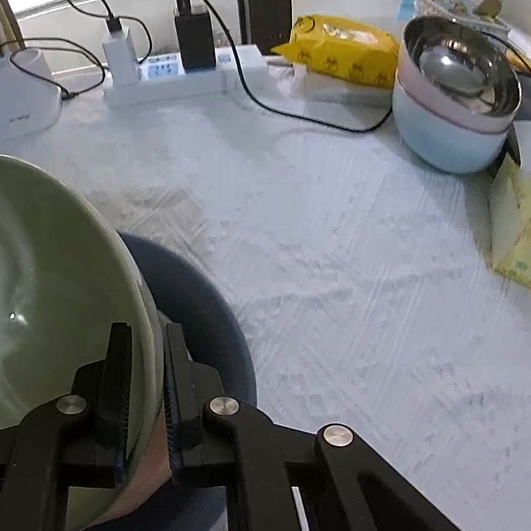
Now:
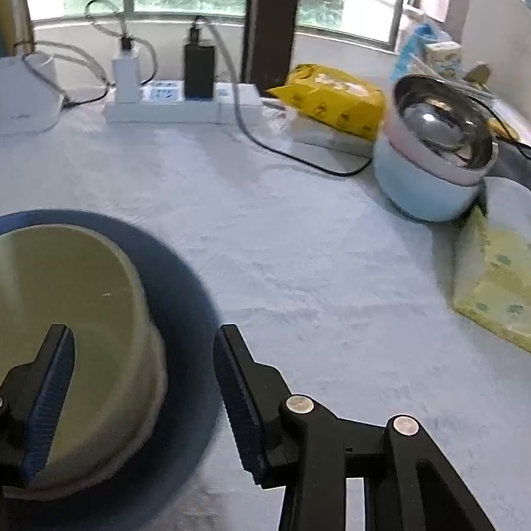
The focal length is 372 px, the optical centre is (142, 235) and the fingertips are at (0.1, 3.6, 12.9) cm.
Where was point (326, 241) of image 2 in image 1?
[352, 210]
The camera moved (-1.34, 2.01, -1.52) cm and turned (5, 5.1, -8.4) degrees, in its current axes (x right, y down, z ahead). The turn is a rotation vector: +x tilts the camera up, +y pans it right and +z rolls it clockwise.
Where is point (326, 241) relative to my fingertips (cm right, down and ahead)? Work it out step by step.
Same point in image 1: (352, 210)
Lens distortion: large, but it mostly cancels out here
With the camera's turn undone = (352, 210) rotated by (-5, -5.1, 8.4) degrees = (310, 270)
Shift in y = 270 - 241 = 29 px
Pixels from centre = 270 - 235 = 35 px
Depth = (focal length * move down - pixels from centre * move ahead) / shift = (372 * 2.01 - 35 * (-1.52)) / 29 = (747.72 - (-53.2)) / 29 = 800.92 / 29 = 27.6 cm
Right of the camera ~ 14.9 cm
Down from the camera ~ 0.5 cm
Offset = (right, down, depth) - fingertips = (14.9, 0.5, 27.6) - (0.1, 3.6, 12.9) = (14.8, -3.1, 14.7) cm
Is that point where the fingertips would close? no
